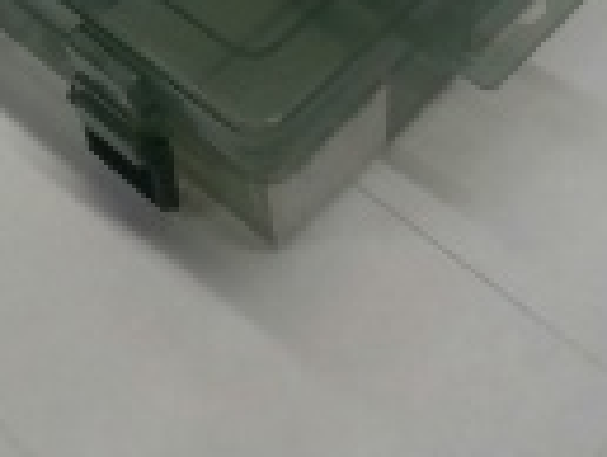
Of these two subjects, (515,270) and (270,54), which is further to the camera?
(515,270)

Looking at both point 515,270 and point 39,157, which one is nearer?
point 515,270

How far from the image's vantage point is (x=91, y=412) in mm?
212

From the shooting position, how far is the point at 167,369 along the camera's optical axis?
8.50 inches

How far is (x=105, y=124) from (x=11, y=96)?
52mm

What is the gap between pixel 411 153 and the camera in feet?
0.781

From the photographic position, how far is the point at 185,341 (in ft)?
0.718

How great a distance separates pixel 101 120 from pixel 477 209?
85mm

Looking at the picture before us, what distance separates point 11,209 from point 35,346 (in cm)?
3.6

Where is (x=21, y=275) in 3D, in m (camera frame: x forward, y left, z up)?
(0.229, 0.065, -0.011)

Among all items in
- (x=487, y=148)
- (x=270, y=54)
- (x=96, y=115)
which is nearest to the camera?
(x=270, y=54)

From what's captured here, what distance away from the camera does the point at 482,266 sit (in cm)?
22.3

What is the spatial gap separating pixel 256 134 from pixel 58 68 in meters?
0.086

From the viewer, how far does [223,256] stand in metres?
0.228

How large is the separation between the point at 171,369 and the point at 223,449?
2.1 cm

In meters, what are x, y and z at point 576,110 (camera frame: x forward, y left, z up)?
(0.241, -0.062, 0.027)

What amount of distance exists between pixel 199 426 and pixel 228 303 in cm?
2.8

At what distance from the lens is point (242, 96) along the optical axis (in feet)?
0.618

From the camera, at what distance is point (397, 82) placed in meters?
0.219

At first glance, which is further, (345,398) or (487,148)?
(487,148)

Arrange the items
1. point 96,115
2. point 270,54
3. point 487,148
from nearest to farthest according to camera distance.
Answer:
1. point 270,54
2. point 96,115
3. point 487,148

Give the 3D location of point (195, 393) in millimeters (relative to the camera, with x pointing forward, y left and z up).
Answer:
(213, 23, -34)

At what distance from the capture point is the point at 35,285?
0.228 m
